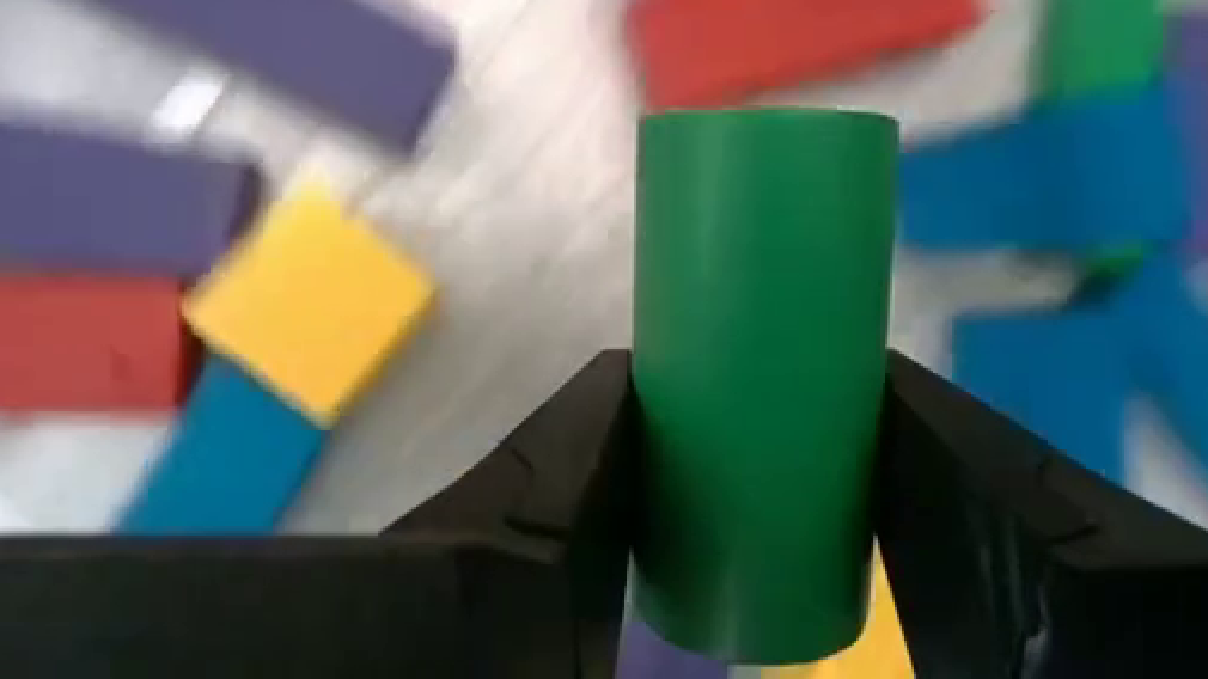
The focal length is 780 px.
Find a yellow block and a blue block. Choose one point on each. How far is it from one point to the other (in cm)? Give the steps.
Yellow block: at (307, 307), depth ≈ 12.9 cm
Blue block: at (233, 465), depth ≈ 13.9 cm
Gap across the image ≈ 3.4 cm
Depth gap = 13.9 − 12.9 = 1.0 cm
Total distance = √(gap across the image² + depth gap²) = √(3.4² + 1.0²) = 3.5 cm
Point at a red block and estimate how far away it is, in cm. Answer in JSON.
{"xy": [776, 25], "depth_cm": 17.4}
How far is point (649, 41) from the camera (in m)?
0.17
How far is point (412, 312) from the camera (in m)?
0.14
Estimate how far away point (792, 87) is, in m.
0.19
